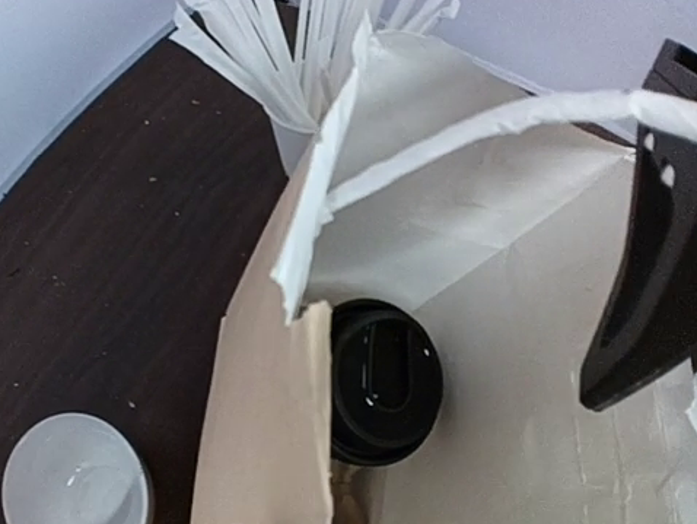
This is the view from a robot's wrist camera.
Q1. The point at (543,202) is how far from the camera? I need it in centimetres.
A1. The point at (543,202) sits about 21.0 cm away.

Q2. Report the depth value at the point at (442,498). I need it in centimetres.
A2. Estimated at 23.4 cm.

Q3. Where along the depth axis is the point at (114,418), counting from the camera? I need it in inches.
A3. Roughly 13.8 in from the viewpoint.

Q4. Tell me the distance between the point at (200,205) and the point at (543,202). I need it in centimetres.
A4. Roughly 33.2 cm in a straight line.

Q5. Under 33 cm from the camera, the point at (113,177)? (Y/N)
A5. N

